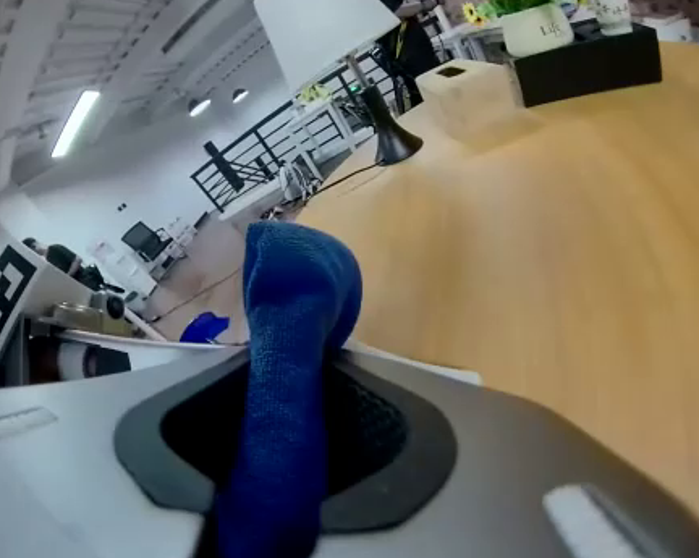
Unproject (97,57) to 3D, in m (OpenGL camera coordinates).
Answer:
(-2.858, 2.527, -1.140)

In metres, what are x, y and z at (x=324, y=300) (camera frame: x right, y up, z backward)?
(-0.010, -0.008, -0.098)

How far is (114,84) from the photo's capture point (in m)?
1.723

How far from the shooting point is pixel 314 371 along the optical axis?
92mm

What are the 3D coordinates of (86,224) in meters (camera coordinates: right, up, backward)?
(-3.950, 0.654, -2.345)

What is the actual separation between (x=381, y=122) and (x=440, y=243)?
273 millimetres

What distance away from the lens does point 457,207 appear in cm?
26.9

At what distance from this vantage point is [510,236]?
8.34 inches

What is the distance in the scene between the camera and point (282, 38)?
0.242 meters

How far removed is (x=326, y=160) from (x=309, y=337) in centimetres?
315.3

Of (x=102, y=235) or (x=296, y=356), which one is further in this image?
(x=102, y=235)

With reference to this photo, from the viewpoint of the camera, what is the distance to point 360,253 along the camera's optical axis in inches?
11.96

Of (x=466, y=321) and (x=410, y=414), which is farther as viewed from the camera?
(x=466, y=321)

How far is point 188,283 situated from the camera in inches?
100.40

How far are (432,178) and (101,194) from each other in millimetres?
4712

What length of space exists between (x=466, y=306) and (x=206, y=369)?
18.6cm

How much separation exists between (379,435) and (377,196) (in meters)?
0.343

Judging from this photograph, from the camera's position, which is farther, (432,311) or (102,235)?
(102,235)

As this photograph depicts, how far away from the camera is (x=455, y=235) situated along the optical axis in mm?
247

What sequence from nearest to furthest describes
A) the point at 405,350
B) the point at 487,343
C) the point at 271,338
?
the point at 271,338 < the point at 487,343 < the point at 405,350

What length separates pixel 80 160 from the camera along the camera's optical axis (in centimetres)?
214.5

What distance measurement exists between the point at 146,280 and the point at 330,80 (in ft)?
13.053

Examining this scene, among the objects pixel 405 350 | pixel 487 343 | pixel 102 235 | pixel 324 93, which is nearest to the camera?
pixel 487 343
